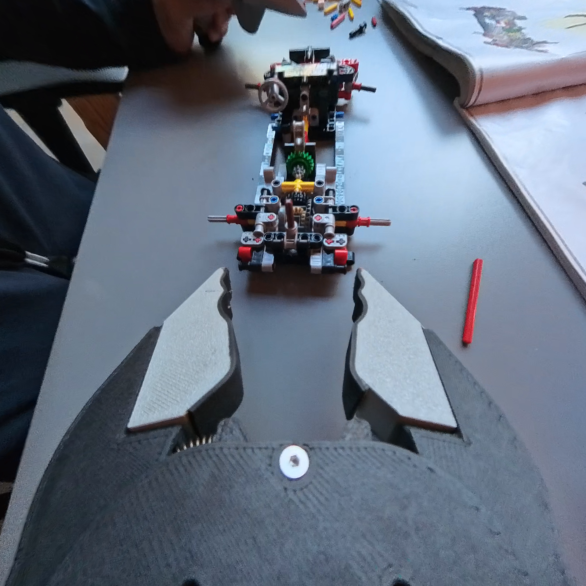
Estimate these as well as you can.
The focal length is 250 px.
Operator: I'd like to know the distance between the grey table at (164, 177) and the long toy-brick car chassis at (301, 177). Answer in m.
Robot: 0.136 metres
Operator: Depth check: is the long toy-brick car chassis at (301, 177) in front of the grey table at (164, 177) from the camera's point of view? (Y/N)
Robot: Y
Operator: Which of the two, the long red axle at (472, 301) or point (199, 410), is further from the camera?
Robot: I think the long red axle at (472, 301).
